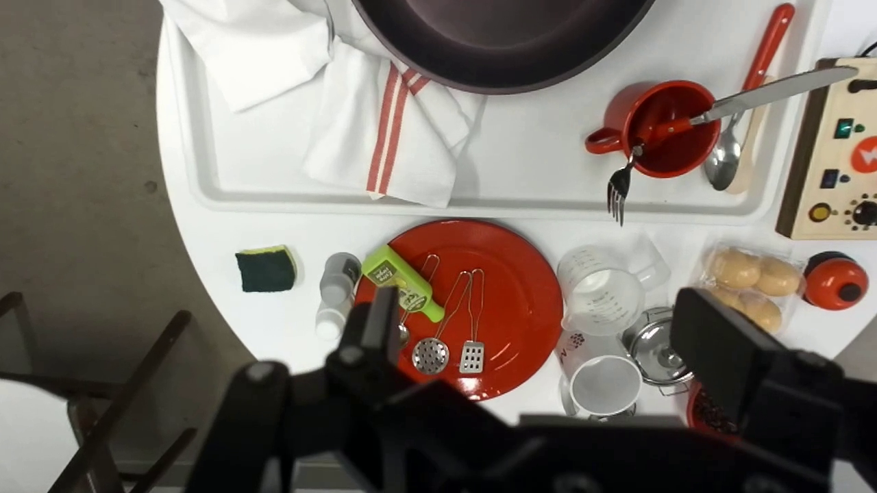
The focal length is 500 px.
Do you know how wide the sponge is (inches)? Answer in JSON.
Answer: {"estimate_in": 2.8}
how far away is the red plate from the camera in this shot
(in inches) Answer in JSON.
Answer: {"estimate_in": 23.6}
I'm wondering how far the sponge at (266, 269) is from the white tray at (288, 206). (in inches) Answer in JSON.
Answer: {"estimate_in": 3.6}
